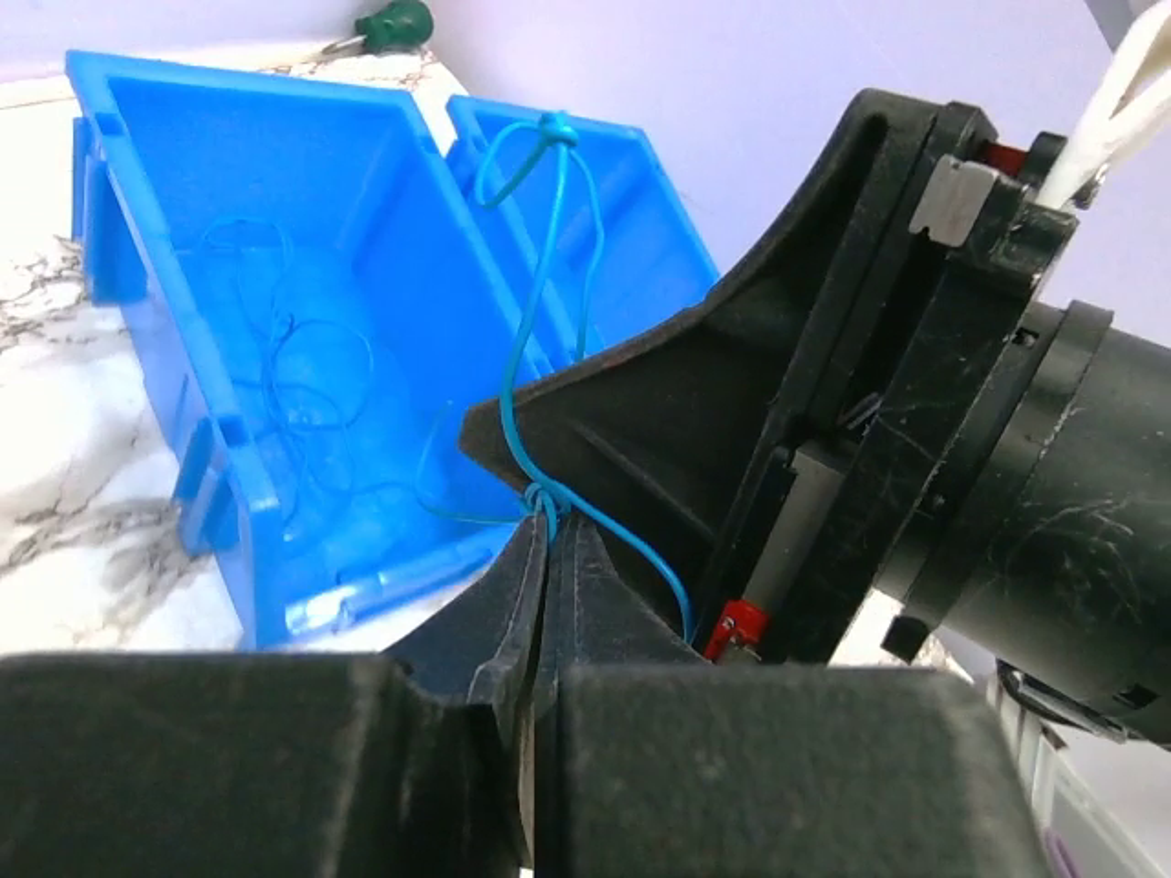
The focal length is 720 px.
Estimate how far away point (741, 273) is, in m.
0.119
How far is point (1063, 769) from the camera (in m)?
0.616
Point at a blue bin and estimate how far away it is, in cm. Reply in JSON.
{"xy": [275, 227], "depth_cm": 39.6}
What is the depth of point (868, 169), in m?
0.104
